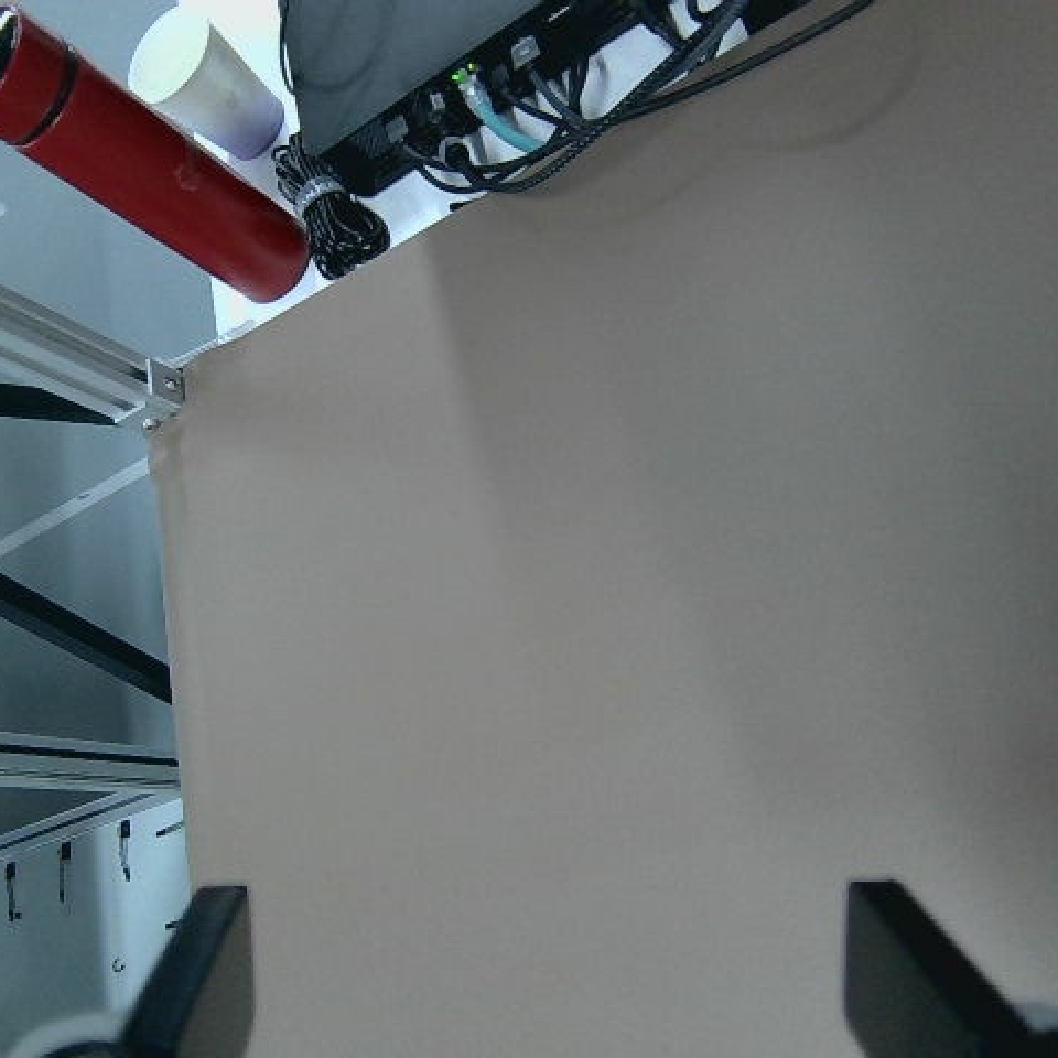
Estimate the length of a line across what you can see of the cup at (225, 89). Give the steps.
True span ≈ 10.8 cm
Edge pixels: (141, 39), (281, 123)
Span in pixels = √((281 - 141)² + (123 - 39)²) = 163 px
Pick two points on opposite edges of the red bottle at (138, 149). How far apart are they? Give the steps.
True span ≈ 6.0 cm
Edge pixels: (101, 201), (162, 117)
Span in pixels = √((162 - 101)² + (201 - 117)²) = 104 px
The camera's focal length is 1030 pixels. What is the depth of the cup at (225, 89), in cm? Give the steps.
Distance = focal length · true span / span in pixels = 1030 · 10.8 / 163 = 68.2 cm
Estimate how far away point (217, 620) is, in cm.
55.0
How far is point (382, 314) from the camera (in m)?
0.549
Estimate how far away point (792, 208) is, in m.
0.449
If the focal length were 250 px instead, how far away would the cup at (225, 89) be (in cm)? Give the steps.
Distance = focal length · true span / span in pixels = 250 · 10.8 / 163 = 16.6 cm
